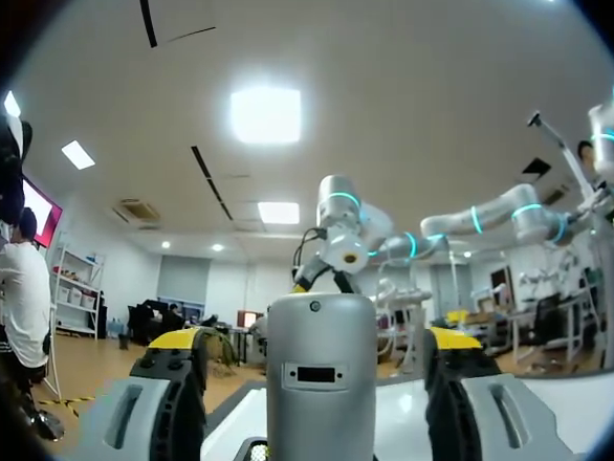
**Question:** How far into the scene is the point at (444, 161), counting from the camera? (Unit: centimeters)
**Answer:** 219

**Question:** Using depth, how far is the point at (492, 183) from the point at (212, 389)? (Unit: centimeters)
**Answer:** 477

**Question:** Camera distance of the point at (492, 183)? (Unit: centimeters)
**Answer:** 236

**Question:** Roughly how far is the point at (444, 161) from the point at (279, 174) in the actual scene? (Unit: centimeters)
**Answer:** 203

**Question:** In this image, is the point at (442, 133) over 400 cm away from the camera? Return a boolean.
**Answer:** False

